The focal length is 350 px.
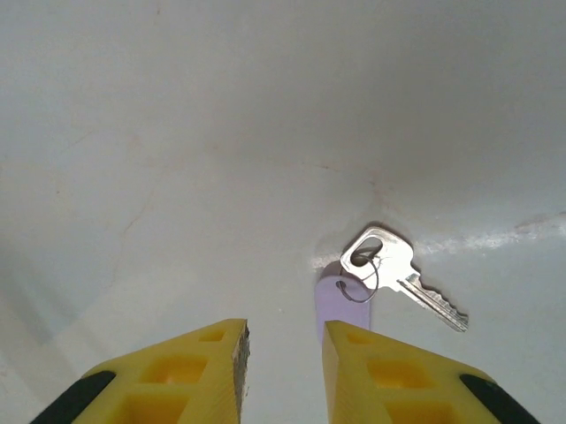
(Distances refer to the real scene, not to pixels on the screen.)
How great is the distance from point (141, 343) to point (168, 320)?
40 mm

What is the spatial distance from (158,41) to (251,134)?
4.8cm

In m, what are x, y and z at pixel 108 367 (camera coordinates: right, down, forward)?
(-0.033, 0.030, 0.066)

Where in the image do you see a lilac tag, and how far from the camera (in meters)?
(340, 300), 0.144 meters

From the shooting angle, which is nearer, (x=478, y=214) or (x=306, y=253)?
(x=478, y=214)

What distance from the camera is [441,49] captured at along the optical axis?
9.4cm

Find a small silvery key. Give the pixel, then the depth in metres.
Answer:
[399, 266], 0.128 metres

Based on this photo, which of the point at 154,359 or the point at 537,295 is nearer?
the point at 154,359

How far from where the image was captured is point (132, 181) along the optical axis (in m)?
0.16

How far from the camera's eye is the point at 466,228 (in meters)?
0.11

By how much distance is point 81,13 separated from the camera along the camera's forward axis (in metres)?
0.13

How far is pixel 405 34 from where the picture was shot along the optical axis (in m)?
0.10

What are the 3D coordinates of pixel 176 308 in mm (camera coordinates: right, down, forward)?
(-57, 53, 190)

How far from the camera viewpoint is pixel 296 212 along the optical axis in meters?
0.13

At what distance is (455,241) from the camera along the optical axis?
0.12 m

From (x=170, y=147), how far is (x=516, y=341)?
0.494ft

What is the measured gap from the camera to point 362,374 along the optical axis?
0.07 meters

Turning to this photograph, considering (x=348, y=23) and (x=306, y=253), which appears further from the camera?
(x=306, y=253)

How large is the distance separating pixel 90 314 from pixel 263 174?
6.83 inches
